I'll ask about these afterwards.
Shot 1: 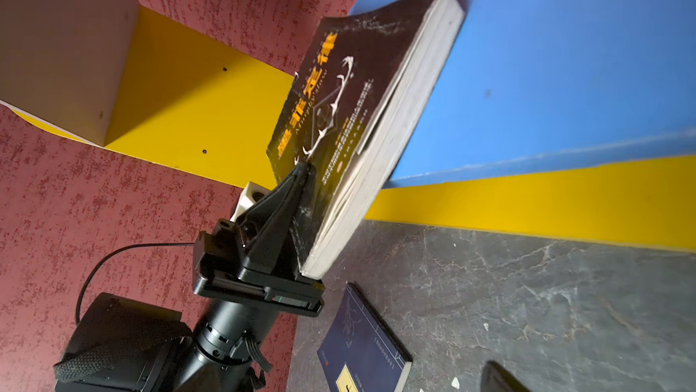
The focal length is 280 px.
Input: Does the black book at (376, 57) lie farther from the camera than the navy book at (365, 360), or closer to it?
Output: Closer.
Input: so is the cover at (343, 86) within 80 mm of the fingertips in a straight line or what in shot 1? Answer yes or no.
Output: No.
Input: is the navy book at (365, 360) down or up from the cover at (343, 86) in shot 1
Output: Down.
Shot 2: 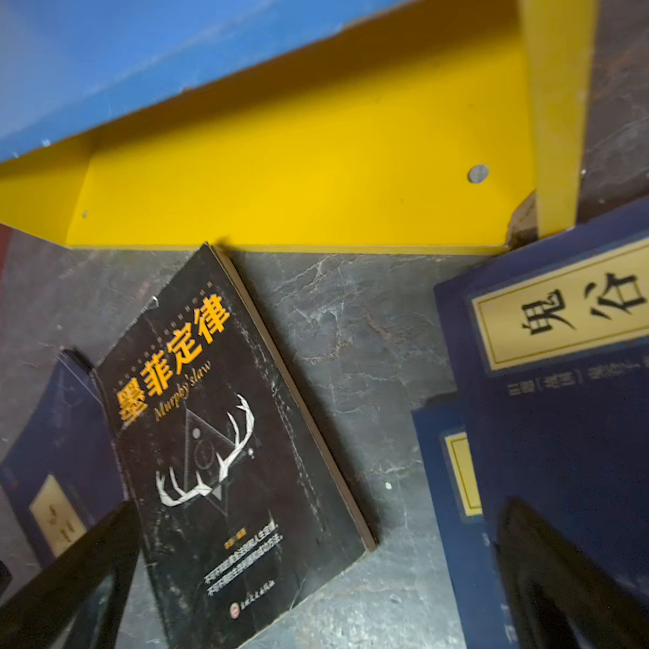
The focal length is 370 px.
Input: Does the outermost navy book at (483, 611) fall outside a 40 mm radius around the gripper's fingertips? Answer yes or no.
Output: Yes.
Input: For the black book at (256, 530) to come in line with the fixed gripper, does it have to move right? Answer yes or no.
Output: Yes.
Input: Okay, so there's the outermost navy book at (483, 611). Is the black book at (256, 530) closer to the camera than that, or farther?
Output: Farther.
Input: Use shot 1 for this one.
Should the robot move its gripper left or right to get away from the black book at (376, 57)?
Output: Left.
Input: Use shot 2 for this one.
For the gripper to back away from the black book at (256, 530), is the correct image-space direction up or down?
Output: Up.
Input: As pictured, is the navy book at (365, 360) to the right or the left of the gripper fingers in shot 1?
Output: Right.
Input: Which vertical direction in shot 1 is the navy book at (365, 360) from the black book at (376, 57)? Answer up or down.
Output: Down.
